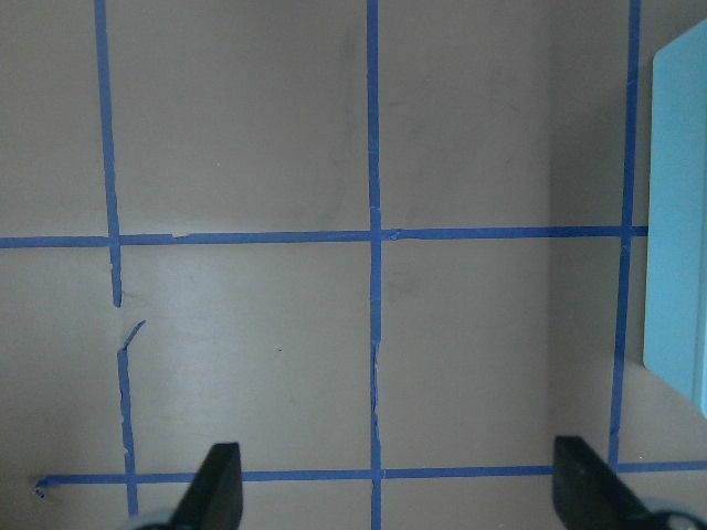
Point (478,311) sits 49.4 cm from the camera.
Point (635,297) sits 49.3 cm from the camera.
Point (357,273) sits 48.7 cm from the camera.
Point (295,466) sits 51.3 cm from the camera.
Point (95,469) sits 51.2 cm from the camera.
